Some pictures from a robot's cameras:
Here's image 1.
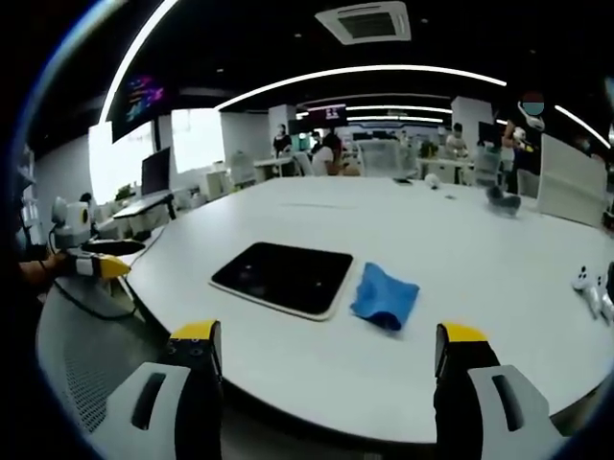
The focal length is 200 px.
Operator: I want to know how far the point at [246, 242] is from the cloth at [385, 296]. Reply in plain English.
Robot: As the crow flies, the point at [246, 242] to the cloth at [385, 296] is 35.5 cm.
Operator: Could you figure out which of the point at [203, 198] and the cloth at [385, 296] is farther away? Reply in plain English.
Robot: Comparing how far the point at [203, 198] and the cloth at [385, 296] are from the camera, the farther is the point at [203, 198].
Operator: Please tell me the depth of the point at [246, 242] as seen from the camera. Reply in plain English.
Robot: Looking through the camera, the point at [246, 242] is about 47.1 cm away.
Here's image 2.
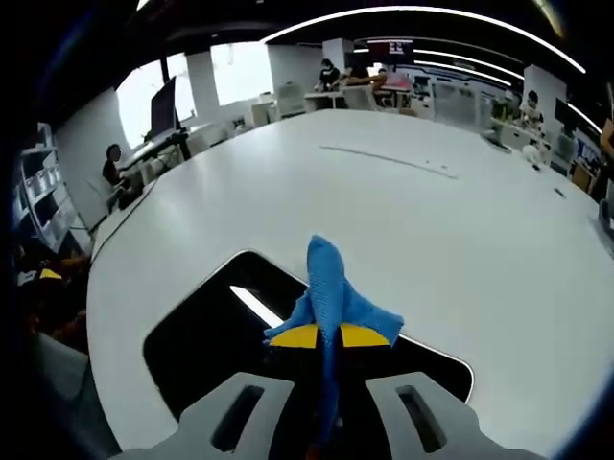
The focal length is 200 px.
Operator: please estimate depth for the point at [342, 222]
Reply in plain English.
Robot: The distance from the camera to the point at [342, 222] is 22.1 cm.
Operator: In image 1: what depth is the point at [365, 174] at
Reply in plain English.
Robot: The point at [365, 174] appears at a camera distance of 201.9 cm.
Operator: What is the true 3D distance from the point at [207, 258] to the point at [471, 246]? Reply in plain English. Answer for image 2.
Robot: The point at [207, 258] and the point at [471, 246] sit about 28.6 cm from each other.
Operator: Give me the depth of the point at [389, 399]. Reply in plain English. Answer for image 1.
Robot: Along the camera's viewing axis, the point at [389, 399] is 13.6 cm out.
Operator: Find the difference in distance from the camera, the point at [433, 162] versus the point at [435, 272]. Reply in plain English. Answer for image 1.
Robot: The additional distance from the camera to the point at [433, 162], beyond the point at [435, 272], is 214.2 cm.
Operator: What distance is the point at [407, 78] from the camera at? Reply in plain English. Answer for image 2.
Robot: In camera coordinates, the point at [407, 78] has a depth of 194.7 cm.
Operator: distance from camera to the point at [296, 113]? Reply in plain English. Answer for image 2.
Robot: Along the camera's viewing axis, the point at [296, 113] is 318.4 cm out.
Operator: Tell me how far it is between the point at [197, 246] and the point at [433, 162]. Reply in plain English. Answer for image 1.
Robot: The distance separating the point at [197, 246] and the point at [433, 162] is roughly 297.9 cm.
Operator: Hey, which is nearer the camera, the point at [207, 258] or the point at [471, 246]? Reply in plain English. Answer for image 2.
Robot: Between the point at [207, 258] and the point at [471, 246], the one that comes first in depth is the point at [471, 246].
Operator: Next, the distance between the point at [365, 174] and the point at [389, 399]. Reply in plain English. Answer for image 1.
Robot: From the point at [365, 174] to the point at [389, 399] it is 208.0 cm.
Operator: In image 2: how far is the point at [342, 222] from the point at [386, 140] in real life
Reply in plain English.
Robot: The point at [386, 140] and the point at [342, 222] are 34.2 cm apart.
